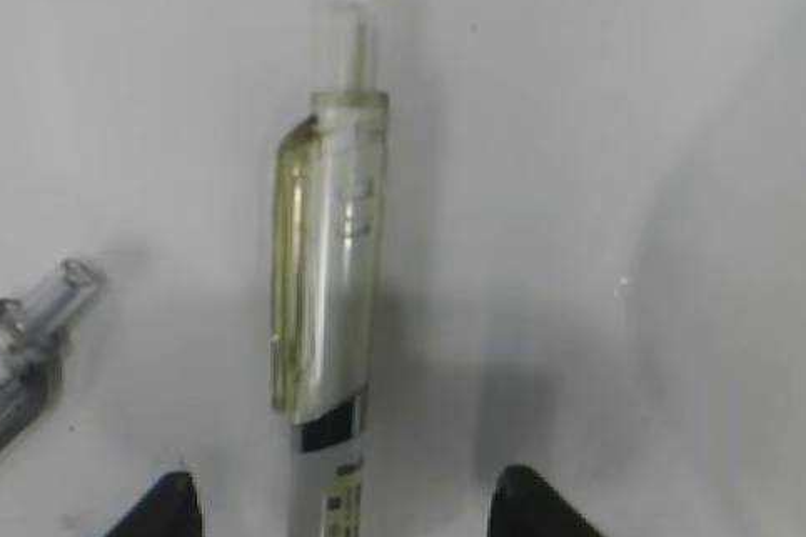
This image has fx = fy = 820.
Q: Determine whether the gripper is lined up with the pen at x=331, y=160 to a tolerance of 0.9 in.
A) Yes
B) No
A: B) No
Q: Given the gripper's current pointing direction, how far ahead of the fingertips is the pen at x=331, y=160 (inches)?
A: 0.6 in
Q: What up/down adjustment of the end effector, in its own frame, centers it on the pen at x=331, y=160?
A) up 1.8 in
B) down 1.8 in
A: A) up 1.8 in
